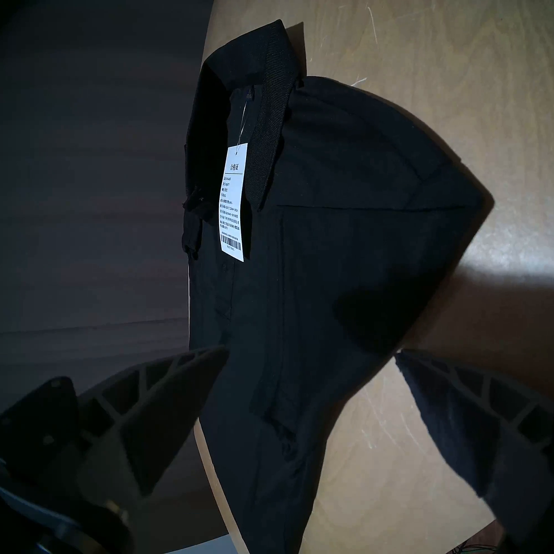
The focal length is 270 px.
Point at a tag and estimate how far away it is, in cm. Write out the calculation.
Location: (232, 185)
Edge pixels: (230, 255), (234, 146)
Span in the image = √((234 - 230)² + (255 - 146)²) = 109 px
Physical span ≈ 10.6 cm
Distance from the camera = focal length · physical span / span in the image = 270 · 10.6 / 109 = 26.3 cm
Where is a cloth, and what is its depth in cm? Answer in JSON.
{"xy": [358, 212], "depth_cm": 13.0}
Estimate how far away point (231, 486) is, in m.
0.44
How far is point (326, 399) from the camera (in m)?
0.15
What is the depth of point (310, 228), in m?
0.16
